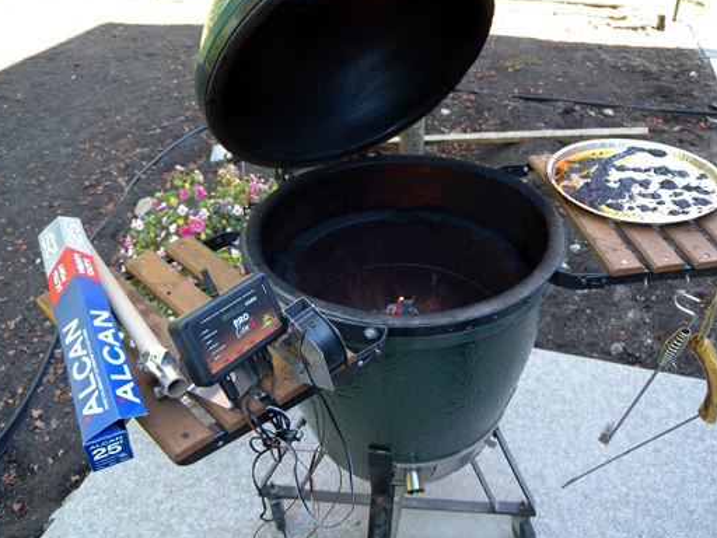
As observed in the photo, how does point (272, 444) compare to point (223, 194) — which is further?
point (223, 194)

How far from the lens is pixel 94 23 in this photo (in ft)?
23.9

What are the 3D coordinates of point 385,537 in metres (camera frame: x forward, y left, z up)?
(1.66, -0.08, -0.77)

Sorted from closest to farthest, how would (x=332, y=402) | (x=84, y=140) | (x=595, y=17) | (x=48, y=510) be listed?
(x=332, y=402), (x=48, y=510), (x=84, y=140), (x=595, y=17)

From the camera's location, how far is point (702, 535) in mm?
1977

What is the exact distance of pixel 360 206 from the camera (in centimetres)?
205

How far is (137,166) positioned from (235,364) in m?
3.74

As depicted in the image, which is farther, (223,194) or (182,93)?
(182,93)

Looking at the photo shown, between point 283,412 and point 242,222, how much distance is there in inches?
70.6

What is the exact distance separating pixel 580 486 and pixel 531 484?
0.18 m

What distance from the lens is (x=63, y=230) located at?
1.38 m

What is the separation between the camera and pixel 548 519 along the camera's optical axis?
2.07m

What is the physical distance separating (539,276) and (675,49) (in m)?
5.74

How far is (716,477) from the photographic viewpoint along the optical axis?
215 cm

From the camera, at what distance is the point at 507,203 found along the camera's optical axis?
1832 mm

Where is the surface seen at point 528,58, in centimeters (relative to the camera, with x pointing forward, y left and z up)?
(561, -171, 212)

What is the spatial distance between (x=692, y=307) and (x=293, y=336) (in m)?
2.70

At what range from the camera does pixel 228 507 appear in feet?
7.15

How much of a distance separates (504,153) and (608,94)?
5.11ft

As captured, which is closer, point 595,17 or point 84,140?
point 84,140

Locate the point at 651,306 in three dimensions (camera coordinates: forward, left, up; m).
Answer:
(3.16, -1.66, -0.21)

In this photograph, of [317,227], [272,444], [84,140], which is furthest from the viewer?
[84,140]

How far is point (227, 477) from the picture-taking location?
2286 millimetres
